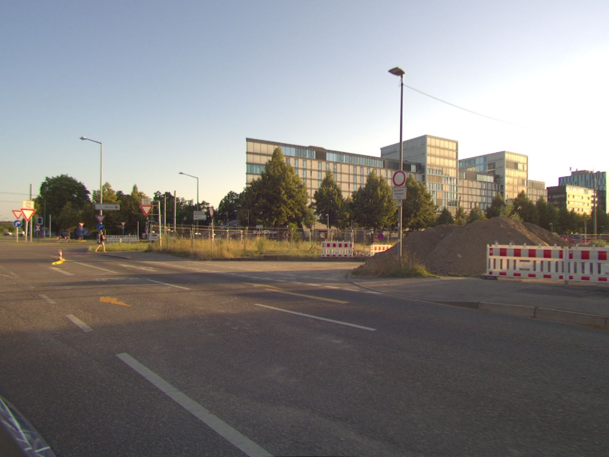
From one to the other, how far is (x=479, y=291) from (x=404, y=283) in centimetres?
271

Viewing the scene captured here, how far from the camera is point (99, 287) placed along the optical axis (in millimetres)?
10443

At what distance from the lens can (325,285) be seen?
1118 cm

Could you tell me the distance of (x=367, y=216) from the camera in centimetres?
6760

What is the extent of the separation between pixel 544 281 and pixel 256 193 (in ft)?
160

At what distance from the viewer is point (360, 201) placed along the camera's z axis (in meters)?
68.7

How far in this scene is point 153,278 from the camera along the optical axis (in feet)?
42.3

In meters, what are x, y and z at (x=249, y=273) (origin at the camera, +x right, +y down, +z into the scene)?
(-2.25, 1.78, 15.66)

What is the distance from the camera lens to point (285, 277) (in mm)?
14134

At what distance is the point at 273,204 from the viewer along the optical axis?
191 ft

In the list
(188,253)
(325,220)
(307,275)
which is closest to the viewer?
(307,275)

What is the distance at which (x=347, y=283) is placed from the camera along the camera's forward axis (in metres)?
12.1

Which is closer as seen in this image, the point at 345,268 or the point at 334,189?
the point at 345,268

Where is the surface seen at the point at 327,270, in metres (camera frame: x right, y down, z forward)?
(1.06, 1.91, 17.62)

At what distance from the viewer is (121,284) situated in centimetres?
1104

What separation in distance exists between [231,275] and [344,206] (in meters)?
53.2

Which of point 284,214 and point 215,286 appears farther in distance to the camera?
point 284,214

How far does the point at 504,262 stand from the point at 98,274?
15.1m

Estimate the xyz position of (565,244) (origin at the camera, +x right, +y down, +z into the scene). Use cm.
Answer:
(1210, 70, 1735)

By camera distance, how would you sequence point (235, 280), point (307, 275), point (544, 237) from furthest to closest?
point (544, 237) > point (307, 275) > point (235, 280)

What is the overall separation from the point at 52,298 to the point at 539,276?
42.9 ft

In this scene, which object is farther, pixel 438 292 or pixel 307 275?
pixel 307 275

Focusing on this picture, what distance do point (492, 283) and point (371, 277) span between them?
4166 millimetres
